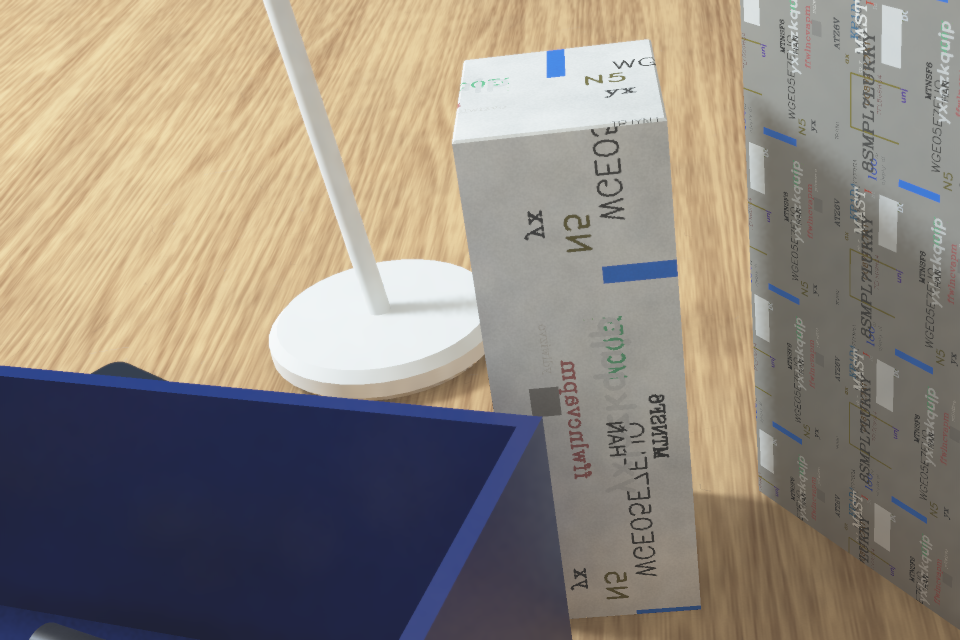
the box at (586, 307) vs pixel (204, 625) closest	The box at (586, 307)
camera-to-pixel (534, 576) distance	0.420 meters
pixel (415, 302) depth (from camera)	0.701 meters
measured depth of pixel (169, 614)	0.523 meters
